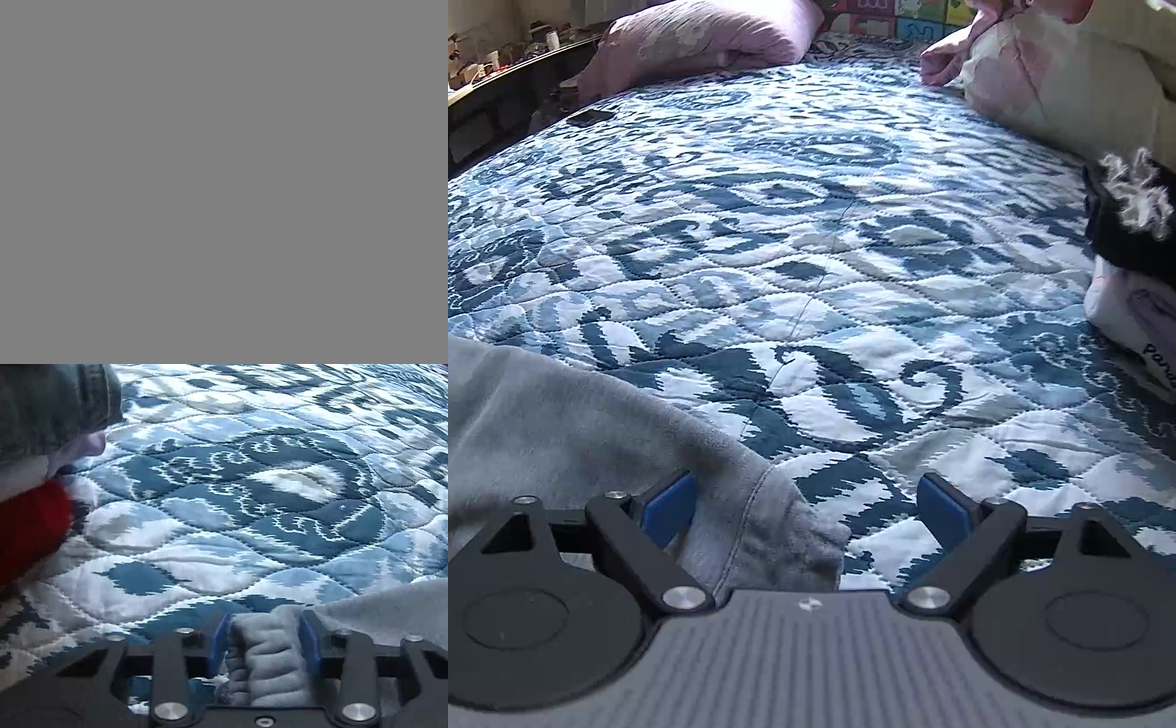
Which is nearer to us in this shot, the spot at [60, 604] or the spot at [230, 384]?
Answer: The spot at [60, 604]
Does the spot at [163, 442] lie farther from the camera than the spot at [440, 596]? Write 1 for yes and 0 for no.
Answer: 1
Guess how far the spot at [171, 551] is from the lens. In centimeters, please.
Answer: About 20.2 centimetres
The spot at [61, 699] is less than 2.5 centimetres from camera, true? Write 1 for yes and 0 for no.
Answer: 0
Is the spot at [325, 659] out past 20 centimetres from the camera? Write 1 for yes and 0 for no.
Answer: 0
